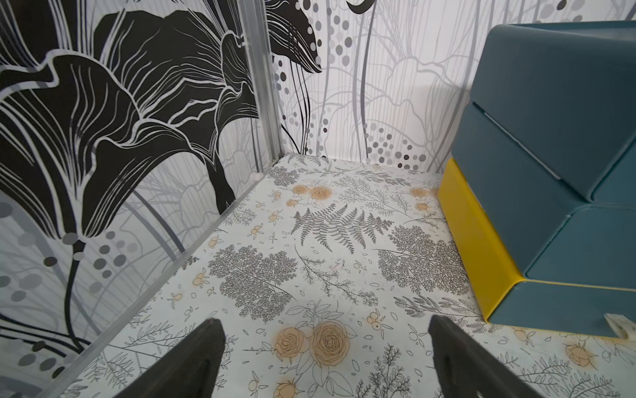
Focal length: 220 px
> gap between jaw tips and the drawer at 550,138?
~8.1 in.
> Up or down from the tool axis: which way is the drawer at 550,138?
Up.
